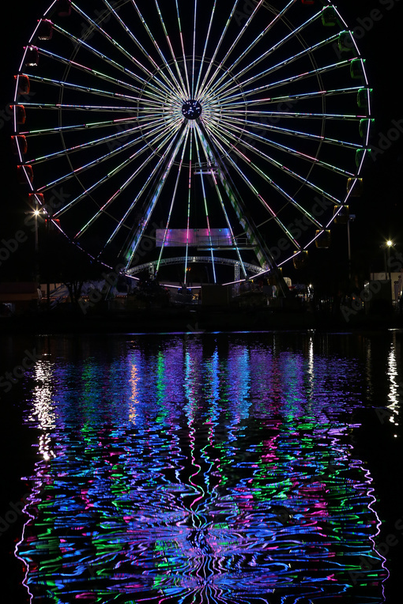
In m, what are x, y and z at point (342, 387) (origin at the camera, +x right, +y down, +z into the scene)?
(2.59, 1.57, 17.71)

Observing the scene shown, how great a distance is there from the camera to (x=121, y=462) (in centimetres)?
1050

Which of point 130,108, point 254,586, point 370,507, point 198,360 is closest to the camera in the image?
point 254,586

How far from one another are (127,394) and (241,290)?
5322 centimetres

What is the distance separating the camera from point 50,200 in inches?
1641

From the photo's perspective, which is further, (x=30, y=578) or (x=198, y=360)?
(x=198, y=360)

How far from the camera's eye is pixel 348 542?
706cm

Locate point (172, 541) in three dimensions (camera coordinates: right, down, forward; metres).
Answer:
(-0.22, 1.78, 7.21)

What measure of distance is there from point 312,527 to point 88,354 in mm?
21892

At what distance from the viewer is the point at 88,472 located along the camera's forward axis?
9.95 meters

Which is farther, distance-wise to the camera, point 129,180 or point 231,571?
point 129,180

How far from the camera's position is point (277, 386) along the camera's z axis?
59.5ft

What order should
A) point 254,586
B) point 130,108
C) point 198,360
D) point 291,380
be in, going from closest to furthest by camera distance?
point 254,586
point 291,380
point 198,360
point 130,108

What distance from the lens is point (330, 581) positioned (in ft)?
20.5

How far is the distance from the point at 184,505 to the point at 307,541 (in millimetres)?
1567

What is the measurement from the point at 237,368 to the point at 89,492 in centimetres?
1406

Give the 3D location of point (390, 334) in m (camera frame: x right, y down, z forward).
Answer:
(7.02, 1.21, 35.75)

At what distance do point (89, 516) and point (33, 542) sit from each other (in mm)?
804

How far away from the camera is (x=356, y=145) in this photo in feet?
131

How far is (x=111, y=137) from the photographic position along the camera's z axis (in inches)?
1629

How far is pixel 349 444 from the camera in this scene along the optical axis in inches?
446

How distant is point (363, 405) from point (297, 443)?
379 cm

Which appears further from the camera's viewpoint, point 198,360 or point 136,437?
point 198,360
